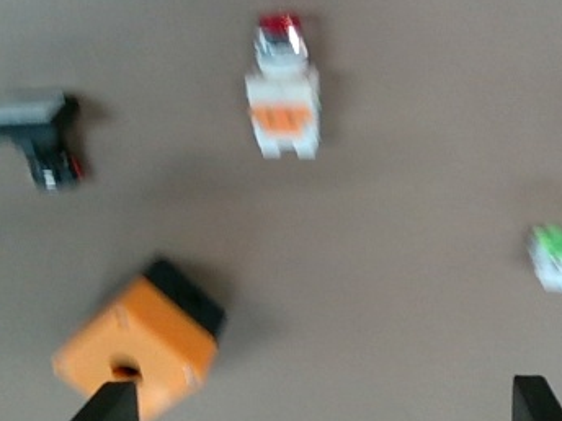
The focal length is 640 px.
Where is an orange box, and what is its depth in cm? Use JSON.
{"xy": [156, 335], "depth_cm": 39.9}
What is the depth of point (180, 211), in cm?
43.3
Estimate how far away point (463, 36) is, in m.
0.37
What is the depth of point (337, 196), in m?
0.42
